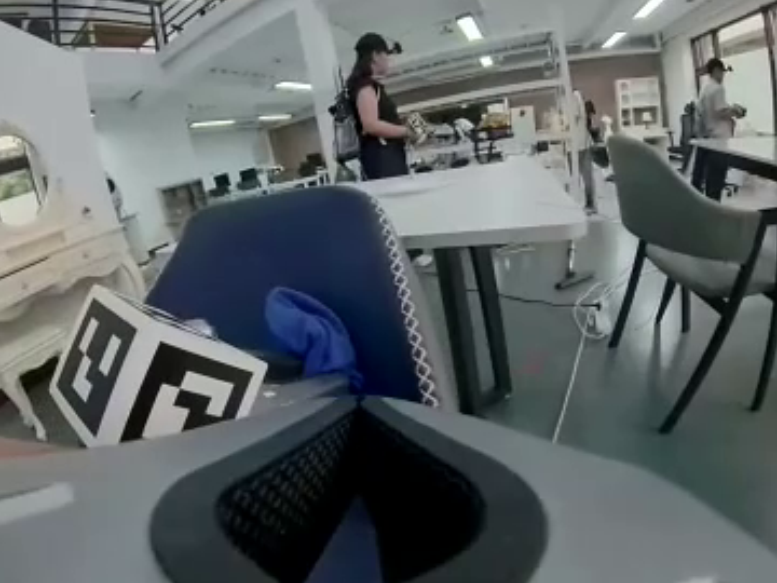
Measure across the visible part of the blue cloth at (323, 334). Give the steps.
Actual span: about 4.8 cm
Opposite edges: (296, 356), (340, 321)
Span in pixels = sqrt((340 - 296)^2 + (356 - 321)^2) = 56 px
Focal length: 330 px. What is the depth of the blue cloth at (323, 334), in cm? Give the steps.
Distance from the camera = focal length * actual span / span in pixels = 330 * 4.8 / 56 = 28.3 cm
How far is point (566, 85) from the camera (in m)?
2.109
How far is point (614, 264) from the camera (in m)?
1.646
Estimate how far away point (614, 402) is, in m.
0.838
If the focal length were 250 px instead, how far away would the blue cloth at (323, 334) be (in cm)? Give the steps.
Distance from the camera = focal length * actual span / span in pixels = 250 * 4.8 / 56 = 21.4 cm
